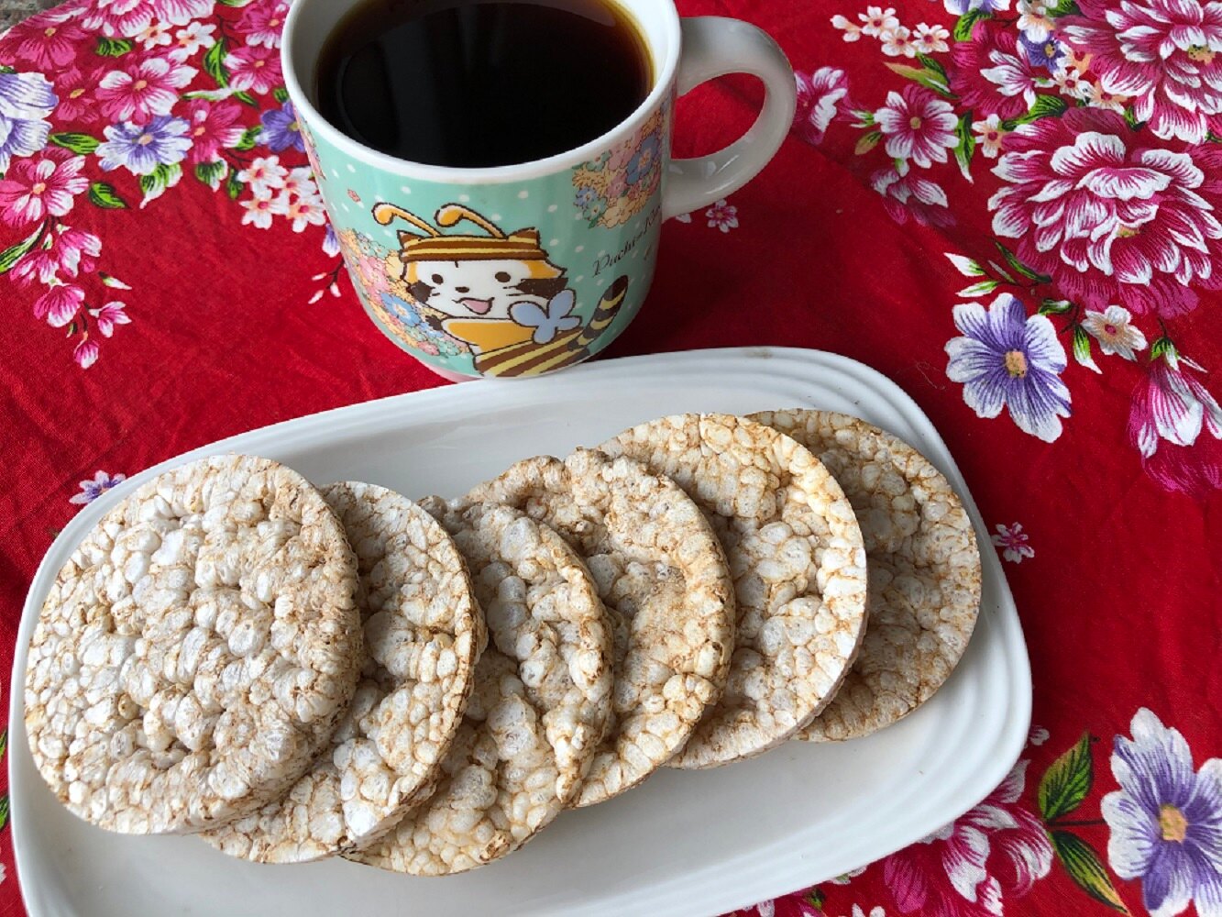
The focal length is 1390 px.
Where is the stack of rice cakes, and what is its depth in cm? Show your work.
Pixel: (488, 638)
Edge pixels: (26, 712), (979, 557)
Apparent span = √((979 − 26)² + (712 − 557)²) = 966 px
Physical span ≈ 23.7 cm
Depth = focal length × physical span / apparent span = 1390 × 23.7 / 966 = 34.1 cm
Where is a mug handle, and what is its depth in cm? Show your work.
Pixel: (763, 136)
Edge pixels: (709, 204), (748, 24)
Apparent span = √((748 − 709)² + (204 − 24)²) = 184 px
Physical span ≈ 5.1 cm
Depth = focal length × physical span / apparent span = 1390 × 5.1 / 184 = 38.5 cm
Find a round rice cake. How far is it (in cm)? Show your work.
Pixel: (386, 692)
Edge pixels: (320, 857), (434, 520)
Apparent span = √((434 − 320)² + (857 − 520)²) = 356 px
Physical span ≈ 8.5 cm
Depth = focal length × physical span / apparent span = 1390 × 8.5 / 356 = 33.2 cm
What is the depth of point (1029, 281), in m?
0.455
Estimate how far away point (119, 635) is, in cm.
34.7
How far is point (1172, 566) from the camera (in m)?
0.405
